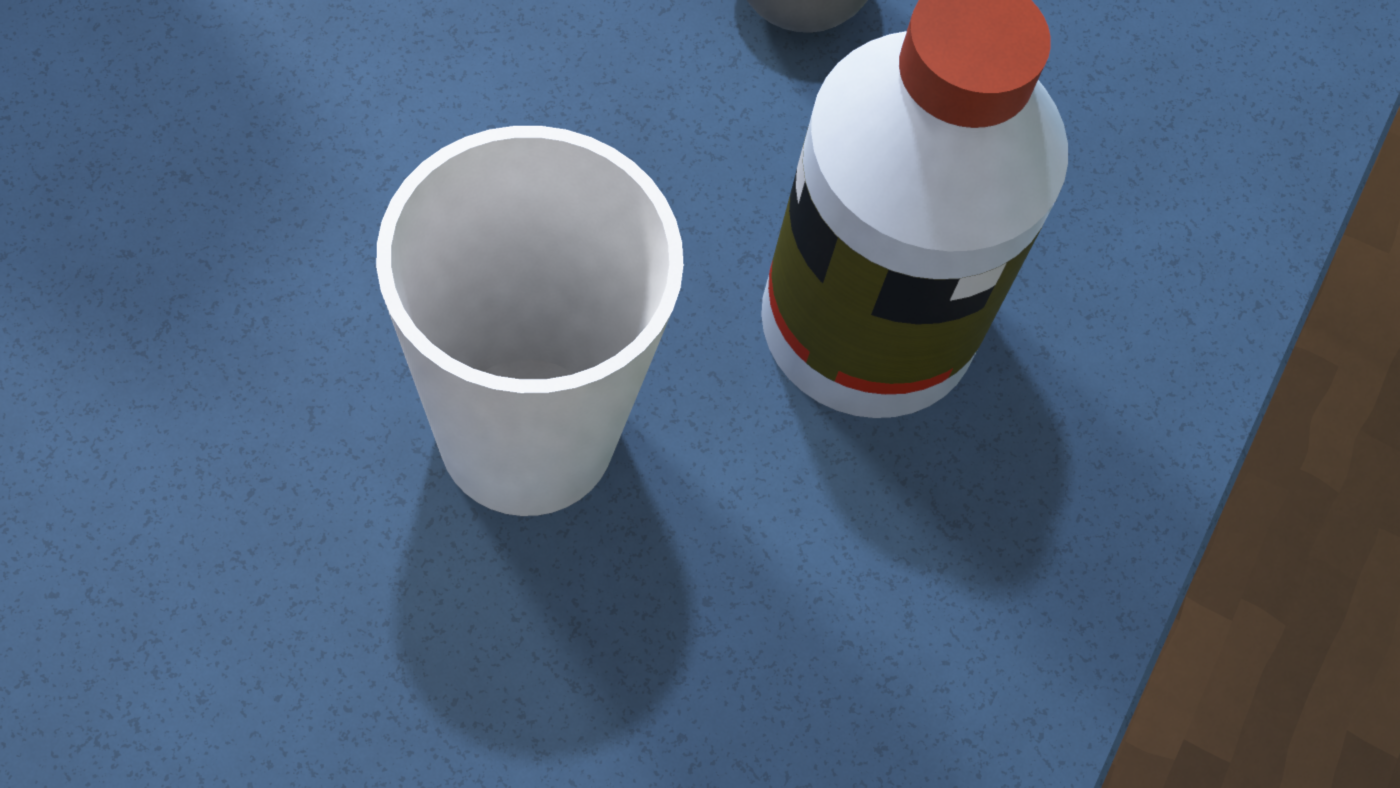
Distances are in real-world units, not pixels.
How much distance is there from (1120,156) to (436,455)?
21.8cm

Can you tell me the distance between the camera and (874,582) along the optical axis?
0.47 metres

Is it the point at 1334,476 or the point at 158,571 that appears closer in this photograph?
the point at 158,571

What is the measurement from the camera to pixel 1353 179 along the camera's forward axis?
21.11 inches

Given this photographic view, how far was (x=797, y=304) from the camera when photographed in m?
0.46

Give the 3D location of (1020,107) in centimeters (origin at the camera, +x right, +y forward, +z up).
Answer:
(6.9, 38.9, 6.1)

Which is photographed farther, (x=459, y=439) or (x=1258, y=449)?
(x=1258, y=449)

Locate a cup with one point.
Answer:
(528, 303)

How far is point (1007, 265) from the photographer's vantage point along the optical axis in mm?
424

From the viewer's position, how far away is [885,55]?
405 mm

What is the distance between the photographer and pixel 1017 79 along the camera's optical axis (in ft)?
1.24

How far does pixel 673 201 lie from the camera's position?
511mm

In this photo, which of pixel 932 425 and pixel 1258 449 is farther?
pixel 1258 449

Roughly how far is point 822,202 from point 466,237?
8.3cm

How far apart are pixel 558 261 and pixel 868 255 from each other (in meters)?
0.08

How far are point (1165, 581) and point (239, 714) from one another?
237 millimetres

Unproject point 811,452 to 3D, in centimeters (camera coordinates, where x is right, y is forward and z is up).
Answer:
(3.0, 48.2, -1.5)

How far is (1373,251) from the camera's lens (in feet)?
5.23
